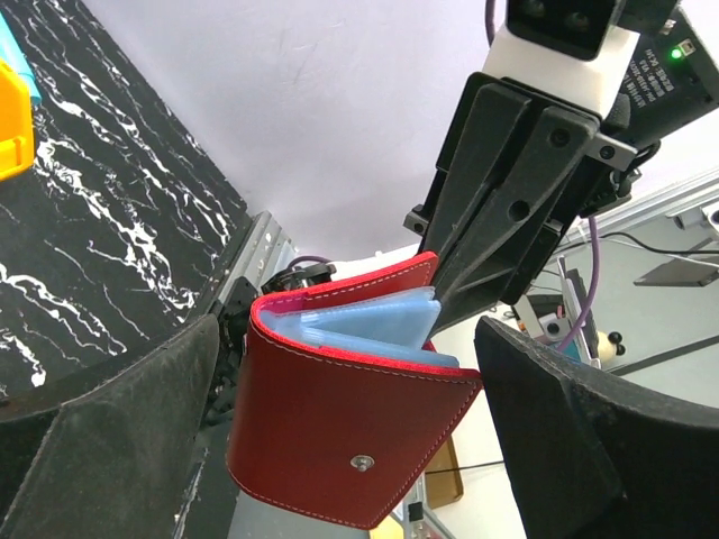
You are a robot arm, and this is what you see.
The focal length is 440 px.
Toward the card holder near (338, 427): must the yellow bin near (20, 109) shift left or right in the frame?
Right
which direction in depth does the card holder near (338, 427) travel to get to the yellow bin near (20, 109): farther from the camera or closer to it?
Farther
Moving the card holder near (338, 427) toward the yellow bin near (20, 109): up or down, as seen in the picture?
Up
